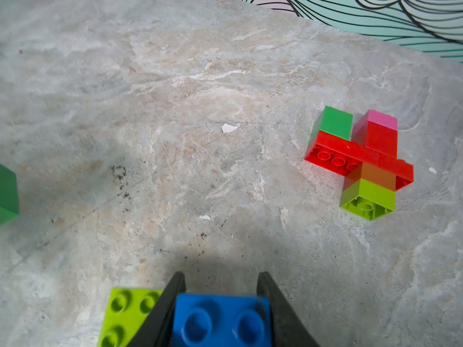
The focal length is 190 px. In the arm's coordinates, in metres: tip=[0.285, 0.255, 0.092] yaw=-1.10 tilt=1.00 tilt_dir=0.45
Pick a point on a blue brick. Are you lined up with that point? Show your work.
Blue brick: at (214, 321)
Spot straight below the gripper: (214, 288)
Error right in the picture: about -0.002 m
Error up in the picture: about -0.013 m
Picture right, in the arm's axes = (cos(yaw), sin(yaw)) = (cos(-1.10), sin(-1.10)) = (0.454, -0.891)
Picture up, in the arm's axes = (-sin(yaw), cos(yaw)) = (0.891, 0.454)
Move = error right * picture right + error up * picture up = -0.002 * (0.454, -0.891) + (-0.013) * (0.891, 0.454) = (-0.012, -0.004) m
New position = tip + move = (0.285, 0.255) + (-0.012, -0.004) = (0.273, 0.251) m
Length of the move = sqrt((-0.012)^2 + (-0.004)^2) = 0.013 m
Lined up (within 0.02 m)? 0.013 < 0.02, so yes
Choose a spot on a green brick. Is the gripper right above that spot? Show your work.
Green brick: at (369, 200)
Spot straight below the gripper: (214, 288)
Error right in the picture: about 0.149 m
Error up in the picture: about 0.070 m
Picture right, in the arm's axes = (cos(yaw), sin(yaw)) = (cos(-1.10), sin(-1.10)) = (0.454, -0.891)
Picture up, in the arm's axes = (-sin(yaw), cos(yaw)) = (0.891, 0.454)
Move = error right * picture right + error up * picture up = 0.149 * (0.454, -0.891) + 0.070 * (0.891, 0.454) = (0.130, -0.101) m
New position = tip + move = (0.285, 0.255) + (0.130, -0.101) = (0.415, 0.154) m
Length of the move = sqrt(0.130^2 + (-0.101)^2) = 0.165 m
Lined up (within 0.02 m)? 0.165 >= 0.02, so no
